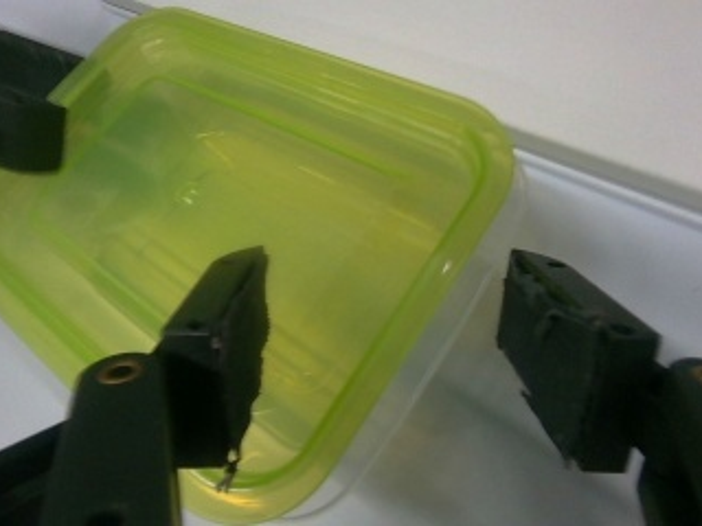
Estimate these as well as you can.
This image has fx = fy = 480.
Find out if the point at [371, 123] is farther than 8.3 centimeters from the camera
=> yes
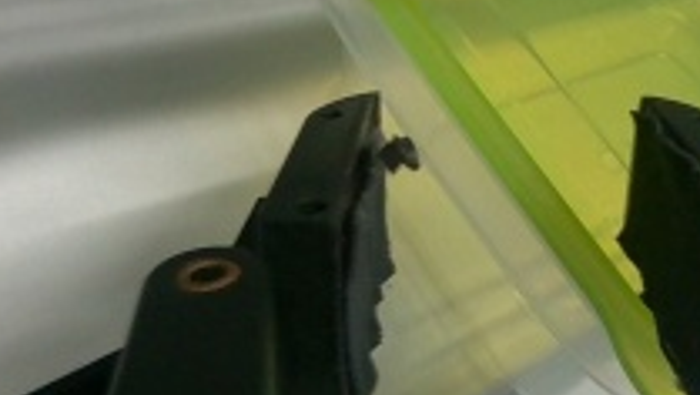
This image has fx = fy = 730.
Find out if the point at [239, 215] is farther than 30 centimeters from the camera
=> no
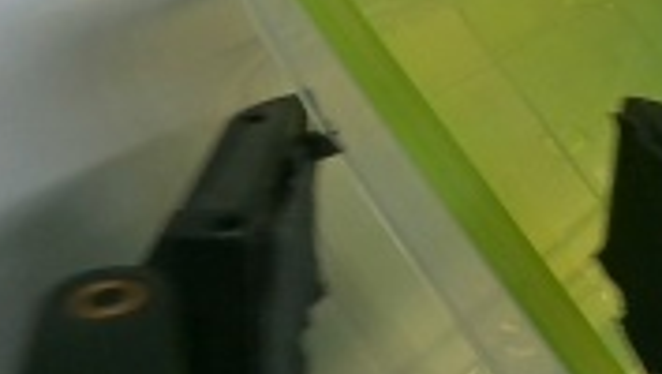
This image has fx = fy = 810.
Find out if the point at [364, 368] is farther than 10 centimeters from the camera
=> yes
